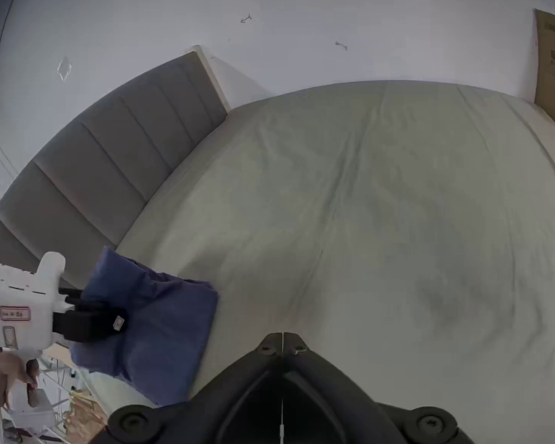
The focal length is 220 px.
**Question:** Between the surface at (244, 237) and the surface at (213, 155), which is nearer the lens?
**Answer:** surface at (244, 237)

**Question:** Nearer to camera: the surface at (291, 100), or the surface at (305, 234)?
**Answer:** surface at (305, 234)

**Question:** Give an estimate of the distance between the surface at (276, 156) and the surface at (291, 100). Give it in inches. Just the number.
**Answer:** 17.3

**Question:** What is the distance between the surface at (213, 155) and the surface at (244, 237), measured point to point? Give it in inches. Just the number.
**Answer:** 15.4

